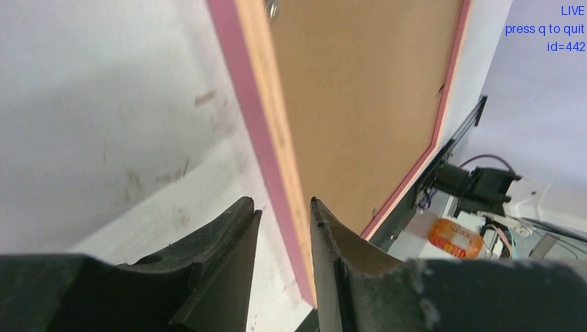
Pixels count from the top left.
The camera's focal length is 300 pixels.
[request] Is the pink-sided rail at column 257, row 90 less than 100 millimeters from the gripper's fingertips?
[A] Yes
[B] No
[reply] A
